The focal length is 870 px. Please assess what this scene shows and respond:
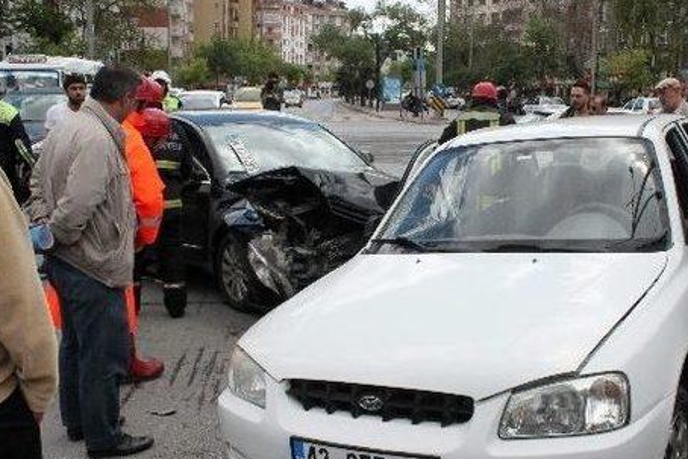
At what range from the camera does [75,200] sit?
3991mm

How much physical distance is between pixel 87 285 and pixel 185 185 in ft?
10.9

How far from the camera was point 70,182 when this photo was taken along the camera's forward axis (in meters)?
4.01

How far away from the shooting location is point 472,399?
9.55ft

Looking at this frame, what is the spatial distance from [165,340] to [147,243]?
1.51 m

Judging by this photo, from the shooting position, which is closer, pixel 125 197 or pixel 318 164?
pixel 125 197

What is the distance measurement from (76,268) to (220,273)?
3.16 meters

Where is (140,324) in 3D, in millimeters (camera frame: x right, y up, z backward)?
(-1598, -750, -6875)

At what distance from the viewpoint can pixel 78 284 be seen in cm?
411

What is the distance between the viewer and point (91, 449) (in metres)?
4.28

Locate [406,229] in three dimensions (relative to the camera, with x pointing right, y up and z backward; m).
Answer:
(0.32, 0.00, -4.47)

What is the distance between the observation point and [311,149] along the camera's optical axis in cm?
795

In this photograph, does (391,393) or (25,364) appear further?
(391,393)

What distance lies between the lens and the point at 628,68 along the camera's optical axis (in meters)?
47.5

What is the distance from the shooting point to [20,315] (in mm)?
2109

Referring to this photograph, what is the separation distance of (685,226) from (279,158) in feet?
14.0

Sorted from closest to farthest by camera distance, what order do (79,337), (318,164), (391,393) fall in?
(391,393), (79,337), (318,164)

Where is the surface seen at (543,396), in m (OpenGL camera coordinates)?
(0.66, -0.56, -2.87)

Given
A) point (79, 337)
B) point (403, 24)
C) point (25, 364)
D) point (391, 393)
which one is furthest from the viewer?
point (403, 24)

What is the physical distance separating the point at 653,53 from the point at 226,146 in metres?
44.8

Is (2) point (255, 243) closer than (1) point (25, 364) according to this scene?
No

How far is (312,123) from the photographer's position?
859 cm

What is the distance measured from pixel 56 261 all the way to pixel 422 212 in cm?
182
